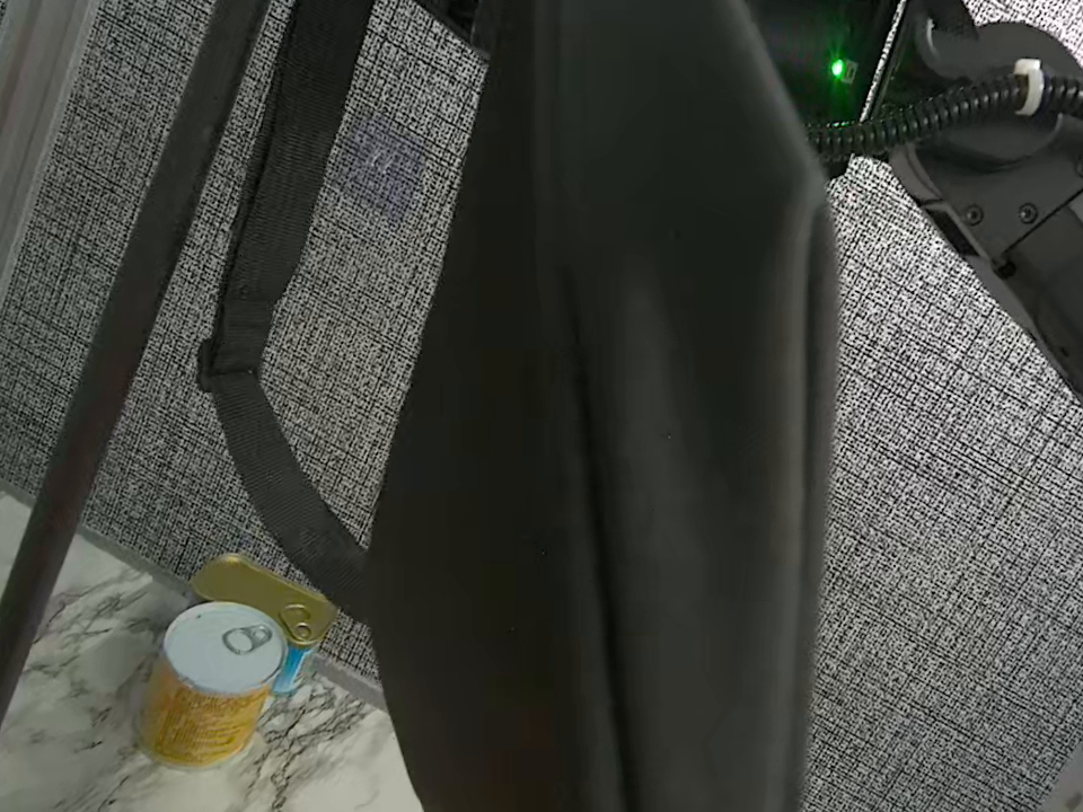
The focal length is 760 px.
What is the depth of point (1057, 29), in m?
0.534
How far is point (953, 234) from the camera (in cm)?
26.4
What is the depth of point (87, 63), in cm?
58.6
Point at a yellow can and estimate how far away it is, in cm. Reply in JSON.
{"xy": [222, 652], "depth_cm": 48.2}
